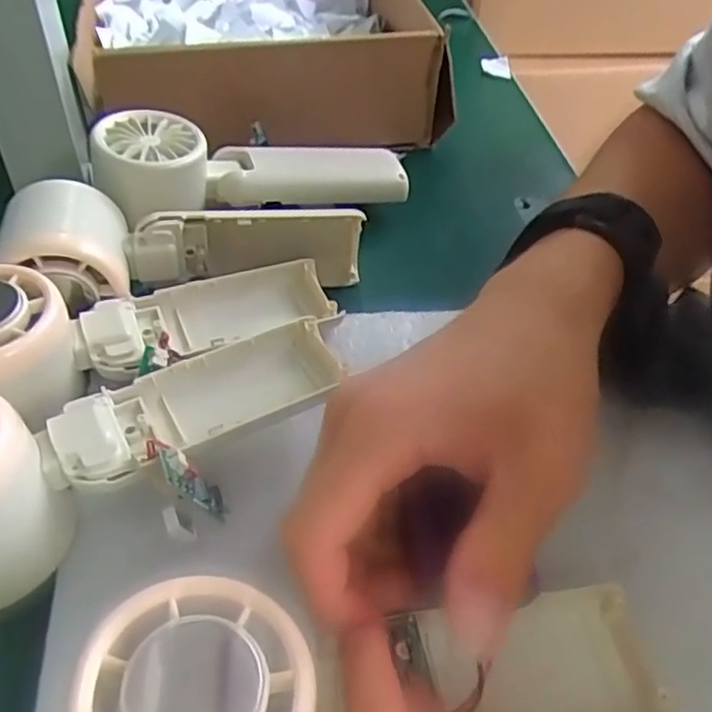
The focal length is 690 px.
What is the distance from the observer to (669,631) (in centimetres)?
22.5

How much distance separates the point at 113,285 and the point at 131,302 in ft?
0.033

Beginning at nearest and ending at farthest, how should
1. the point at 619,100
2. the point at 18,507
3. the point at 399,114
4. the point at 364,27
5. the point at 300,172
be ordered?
the point at 18,507, the point at 300,172, the point at 399,114, the point at 364,27, the point at 619,100

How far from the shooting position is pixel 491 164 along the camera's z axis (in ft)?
1.453

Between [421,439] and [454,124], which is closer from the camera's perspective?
[421,439]

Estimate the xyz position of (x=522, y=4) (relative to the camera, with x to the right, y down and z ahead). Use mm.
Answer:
(198, -418, 817)

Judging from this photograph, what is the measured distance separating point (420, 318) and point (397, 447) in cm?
14.2

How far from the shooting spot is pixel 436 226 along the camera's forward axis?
1.276 feet

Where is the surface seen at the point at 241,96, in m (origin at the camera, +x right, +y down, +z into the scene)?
(-0.069, -0.156, 0.412)

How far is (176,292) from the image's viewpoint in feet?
1.003

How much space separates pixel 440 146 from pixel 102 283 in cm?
24.4

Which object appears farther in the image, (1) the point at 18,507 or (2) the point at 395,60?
(2) the point at 395,60

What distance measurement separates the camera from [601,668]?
0.697 ft

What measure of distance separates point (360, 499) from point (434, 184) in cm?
27.8

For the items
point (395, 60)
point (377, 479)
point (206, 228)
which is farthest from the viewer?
point (395, 60)

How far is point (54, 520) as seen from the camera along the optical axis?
22.5cm

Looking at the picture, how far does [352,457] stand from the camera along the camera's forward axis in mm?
184

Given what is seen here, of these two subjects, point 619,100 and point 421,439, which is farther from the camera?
point 619,100

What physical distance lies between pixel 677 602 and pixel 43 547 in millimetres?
211

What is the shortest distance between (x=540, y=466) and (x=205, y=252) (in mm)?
202

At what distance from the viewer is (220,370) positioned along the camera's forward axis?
0.872 ft

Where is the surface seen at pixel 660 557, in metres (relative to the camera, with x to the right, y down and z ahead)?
(0.108, 0.071, 0.242)

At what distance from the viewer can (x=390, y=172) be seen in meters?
0.388
